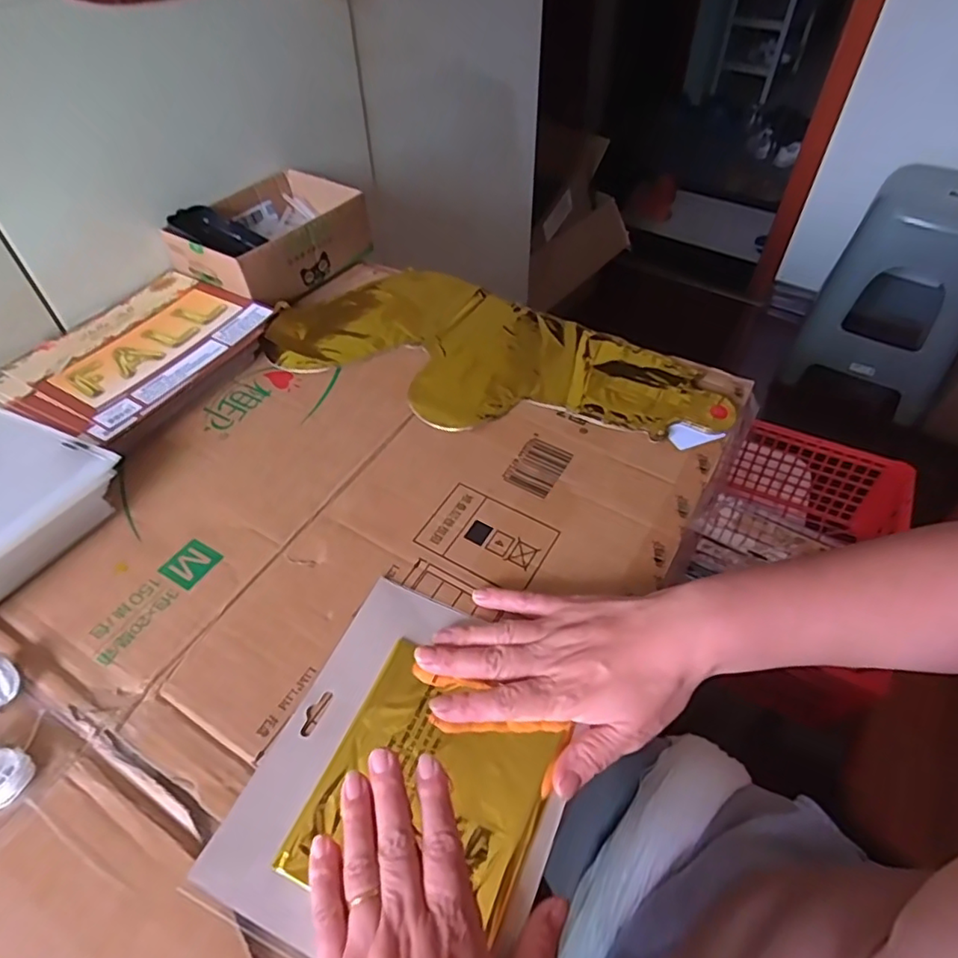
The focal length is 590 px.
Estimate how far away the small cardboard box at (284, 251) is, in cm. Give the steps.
Edges: (179, 271), (358, 189)
Physical size ≈ 21.8 cm
Size in pixels = √((358 - 179)² + (271 - 189)²) = 197 px
Depth = focal length × physical size / size in pixels = 590 × 21.8 / 197 = 65.3 cm
